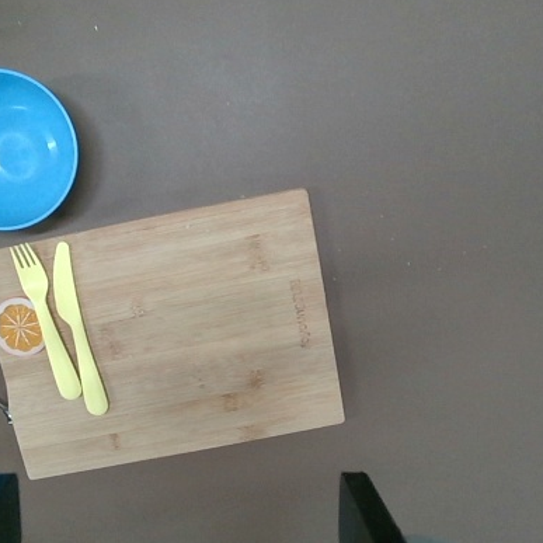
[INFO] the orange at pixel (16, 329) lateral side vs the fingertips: left
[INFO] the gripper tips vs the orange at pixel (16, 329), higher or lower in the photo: lower
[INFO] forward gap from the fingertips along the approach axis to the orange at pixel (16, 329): 359 mm
